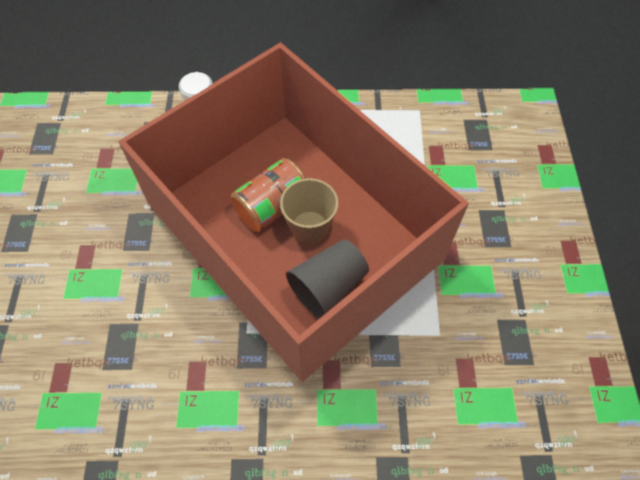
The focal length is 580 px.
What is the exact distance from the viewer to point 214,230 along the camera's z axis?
95.1 cm

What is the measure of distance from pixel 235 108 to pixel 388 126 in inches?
11.25

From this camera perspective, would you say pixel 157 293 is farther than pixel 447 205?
Yes

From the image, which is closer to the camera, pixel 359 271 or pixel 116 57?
pixel 359 271

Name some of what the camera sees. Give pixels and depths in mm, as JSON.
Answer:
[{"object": "cup", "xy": [328, 277], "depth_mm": 819}]

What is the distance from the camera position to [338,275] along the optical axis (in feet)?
2.707

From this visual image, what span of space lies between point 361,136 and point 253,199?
0.627 feet

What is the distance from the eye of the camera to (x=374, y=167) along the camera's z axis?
0.912m

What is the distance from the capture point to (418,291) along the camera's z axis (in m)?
0.902

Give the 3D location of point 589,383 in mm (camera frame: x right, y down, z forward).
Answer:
(387, 206, 834)

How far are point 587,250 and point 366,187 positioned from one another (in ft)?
1.218

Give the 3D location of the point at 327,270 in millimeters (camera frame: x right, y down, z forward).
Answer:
(11, 43, 823)

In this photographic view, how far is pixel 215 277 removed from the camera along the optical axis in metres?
0.879

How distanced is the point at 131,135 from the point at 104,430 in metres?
0.415

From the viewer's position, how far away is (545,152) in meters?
1.032

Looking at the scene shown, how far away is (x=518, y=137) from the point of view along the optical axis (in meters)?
1.048

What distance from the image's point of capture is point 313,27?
7.804 feet

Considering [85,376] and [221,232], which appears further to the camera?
[221,232]
